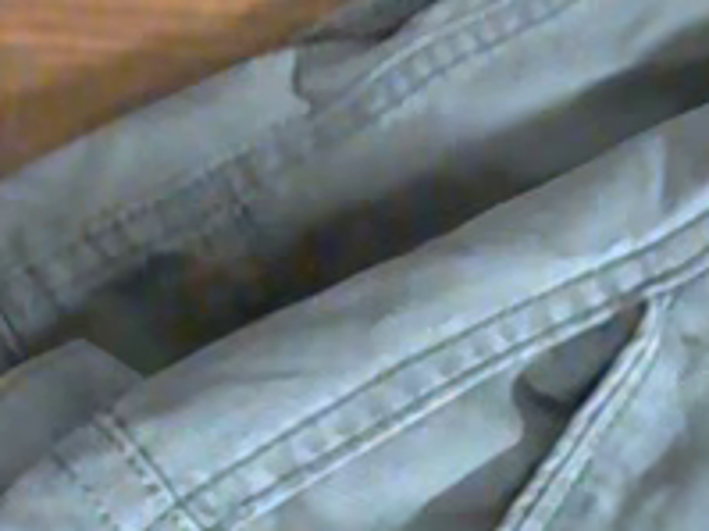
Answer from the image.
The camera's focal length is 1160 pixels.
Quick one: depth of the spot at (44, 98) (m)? 0.278 metres
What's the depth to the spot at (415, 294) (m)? 0.237 metres
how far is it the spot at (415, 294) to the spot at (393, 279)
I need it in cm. 0.6 centimetres
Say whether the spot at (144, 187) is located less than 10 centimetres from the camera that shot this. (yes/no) No
